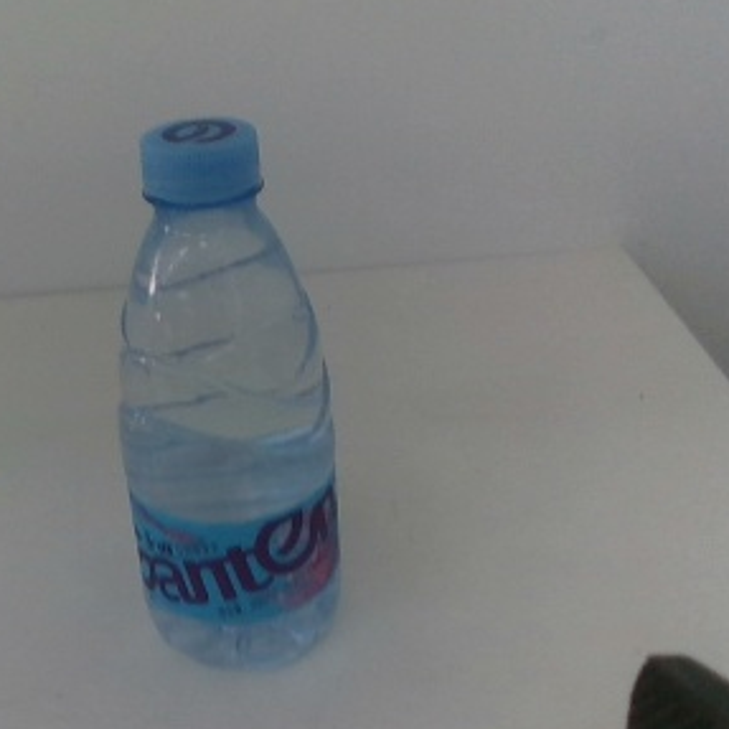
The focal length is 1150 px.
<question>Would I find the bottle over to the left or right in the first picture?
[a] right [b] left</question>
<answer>b</answer>
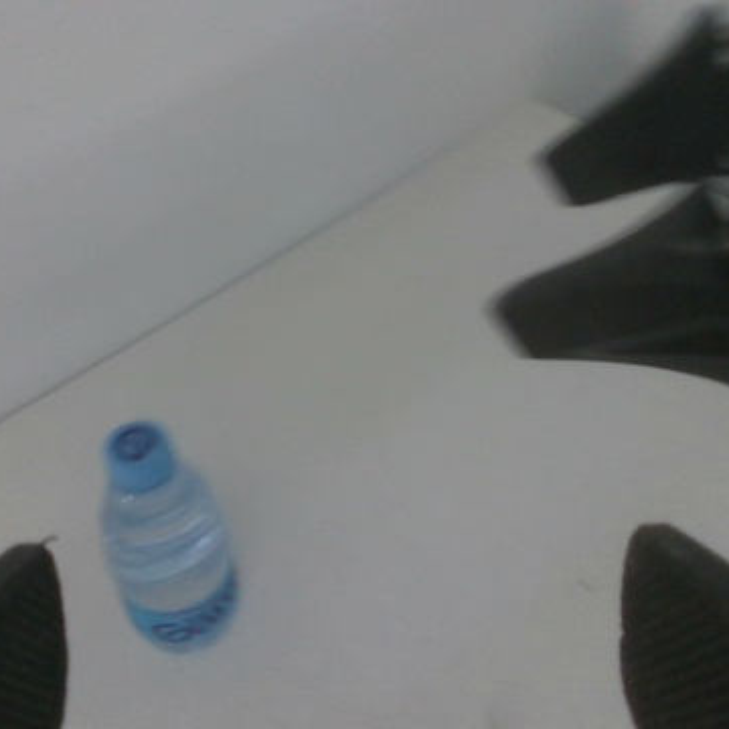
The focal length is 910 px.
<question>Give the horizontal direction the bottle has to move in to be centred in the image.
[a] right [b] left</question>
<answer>a</answer>
